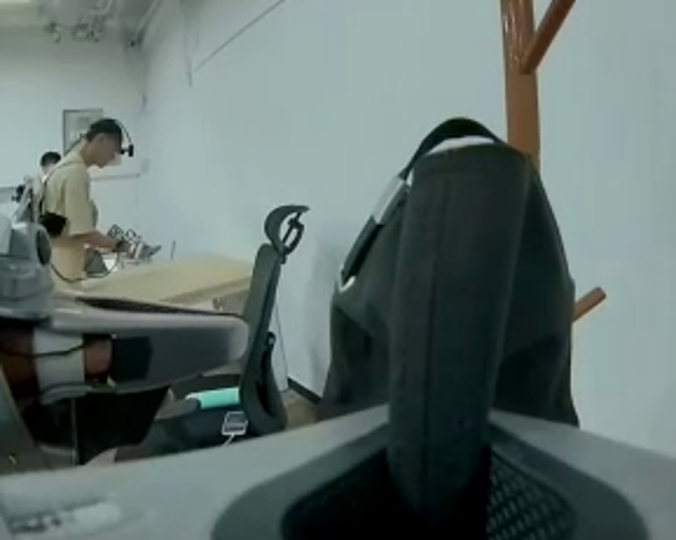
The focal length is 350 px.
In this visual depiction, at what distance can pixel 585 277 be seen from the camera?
0.75 m

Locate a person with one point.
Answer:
(78, 202)

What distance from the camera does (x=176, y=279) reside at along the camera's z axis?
205.0cm

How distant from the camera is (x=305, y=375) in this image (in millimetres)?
2060

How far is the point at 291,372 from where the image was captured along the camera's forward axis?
2183 millimetres

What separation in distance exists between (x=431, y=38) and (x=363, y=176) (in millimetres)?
559

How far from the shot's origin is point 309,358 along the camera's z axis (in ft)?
6.44

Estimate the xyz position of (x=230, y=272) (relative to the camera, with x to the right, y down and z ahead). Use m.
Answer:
(-0.622, 0.019, 2.110)

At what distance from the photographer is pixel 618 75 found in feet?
1.88

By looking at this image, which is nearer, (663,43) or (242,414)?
(663,43)

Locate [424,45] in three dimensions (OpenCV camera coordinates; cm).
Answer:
(24.6, -72.4, 98.0)

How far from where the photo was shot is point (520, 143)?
28.1 cm

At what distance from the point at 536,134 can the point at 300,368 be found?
196.9cm

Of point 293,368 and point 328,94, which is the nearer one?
point 328,94

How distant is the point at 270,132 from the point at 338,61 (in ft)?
1.94

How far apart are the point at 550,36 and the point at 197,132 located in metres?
2.75

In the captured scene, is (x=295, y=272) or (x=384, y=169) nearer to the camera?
(x=384, y=169)

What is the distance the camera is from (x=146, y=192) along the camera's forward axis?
4056 mm
